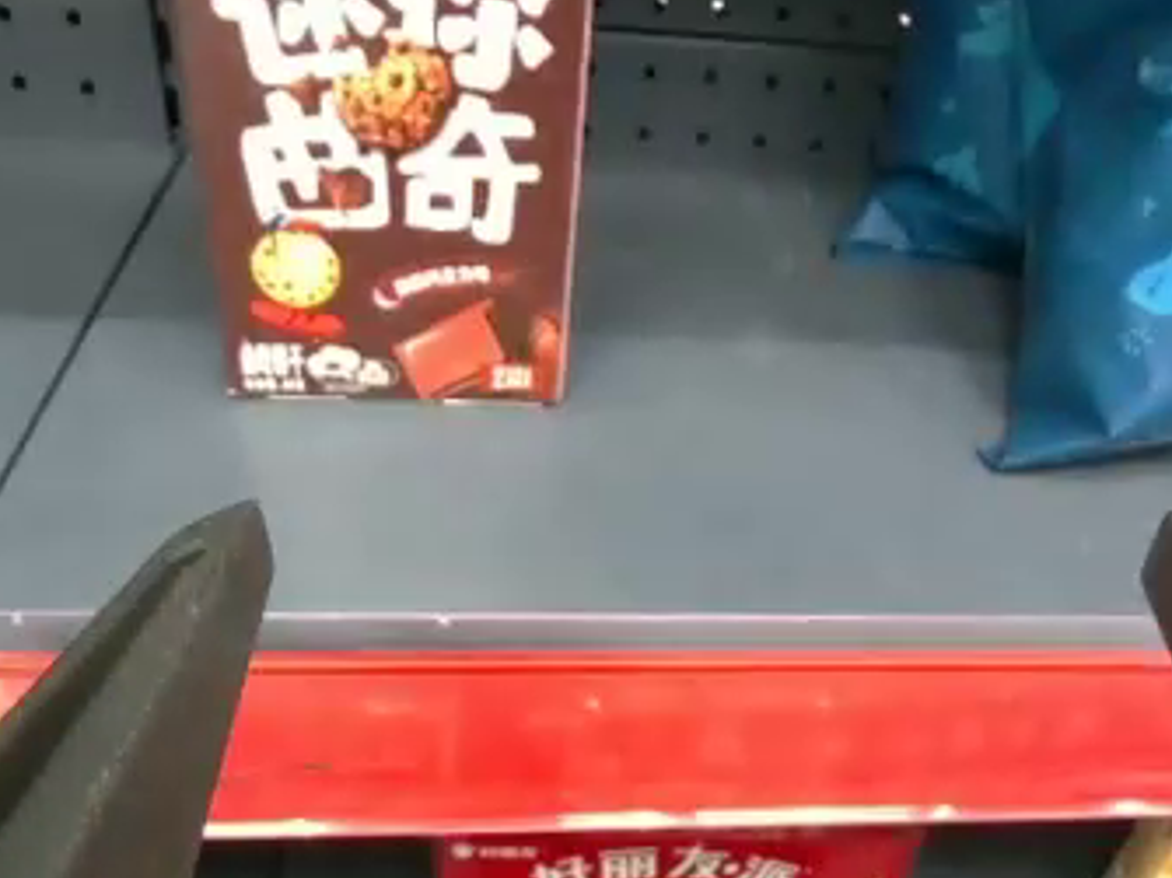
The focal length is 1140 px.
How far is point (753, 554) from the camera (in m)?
0.279
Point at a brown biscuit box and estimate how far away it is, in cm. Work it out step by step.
Pixel: (379, 61)
Edges: (201, 176), (575, 176)
Span in the image = 575 − 201 = 374 px
True span ≈ 9.0 cm
Depth = focal length × true span ÷ span in the image = 1140 × 9.0 ÷ 374 = 27.4 cm
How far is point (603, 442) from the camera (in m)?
0.315
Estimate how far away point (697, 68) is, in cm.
47.9
